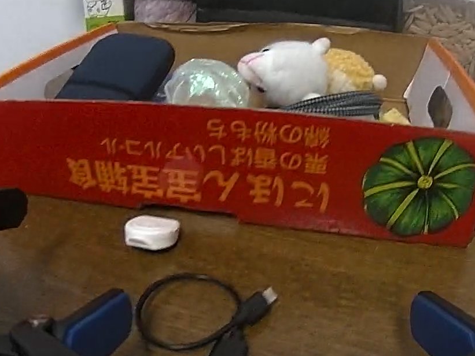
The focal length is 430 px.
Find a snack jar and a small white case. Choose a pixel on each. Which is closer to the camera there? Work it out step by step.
Snack jar: pixel (443, 18), depth ≈ 43.5 cm
Small white case: pixel (151, 233), depth ≈ 21.1 cm
Compare the depths: 21.1 < 43.5
Closer: small white case
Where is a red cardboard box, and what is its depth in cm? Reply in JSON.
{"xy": [226, 174], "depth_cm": 22.0}
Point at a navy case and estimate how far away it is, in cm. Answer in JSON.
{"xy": [122, 73], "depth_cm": 28.9}
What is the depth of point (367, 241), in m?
0.228
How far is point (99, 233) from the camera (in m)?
0.229
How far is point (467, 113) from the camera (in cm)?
23.7
